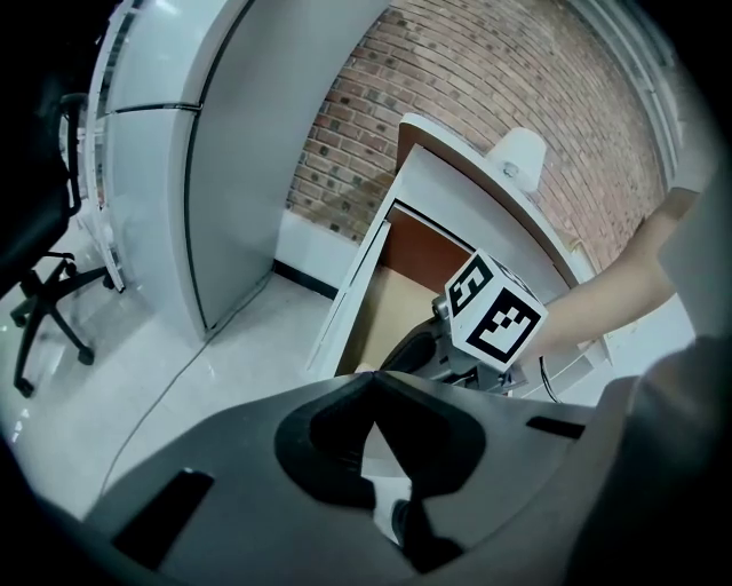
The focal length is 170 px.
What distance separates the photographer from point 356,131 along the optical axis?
1.837 feet

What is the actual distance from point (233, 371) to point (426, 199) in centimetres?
73.5

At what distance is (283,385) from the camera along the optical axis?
0.542m

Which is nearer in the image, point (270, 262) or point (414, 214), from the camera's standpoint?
point (414, 214)

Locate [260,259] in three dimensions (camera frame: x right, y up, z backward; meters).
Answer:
(-0.499, 0.137, -0.713)

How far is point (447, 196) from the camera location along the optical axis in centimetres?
21.6

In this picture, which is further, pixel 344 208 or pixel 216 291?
pixel 344 208

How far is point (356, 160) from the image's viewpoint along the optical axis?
2.066 feet

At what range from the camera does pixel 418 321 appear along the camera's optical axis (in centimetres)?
33.1

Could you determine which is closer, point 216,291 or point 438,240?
point 438,240

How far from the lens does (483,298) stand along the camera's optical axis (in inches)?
4.46

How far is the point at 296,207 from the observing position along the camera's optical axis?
763mm

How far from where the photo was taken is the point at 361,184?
68.5 cm

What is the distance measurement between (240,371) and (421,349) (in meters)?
0.630

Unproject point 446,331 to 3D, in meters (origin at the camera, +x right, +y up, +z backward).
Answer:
(0.083, -0.045, -0.173)

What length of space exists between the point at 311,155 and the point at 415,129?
0.703m

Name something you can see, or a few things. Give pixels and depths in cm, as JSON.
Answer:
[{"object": "drawer", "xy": [388, 308], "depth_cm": 31.7}]

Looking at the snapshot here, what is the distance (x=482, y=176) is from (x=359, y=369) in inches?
11.98
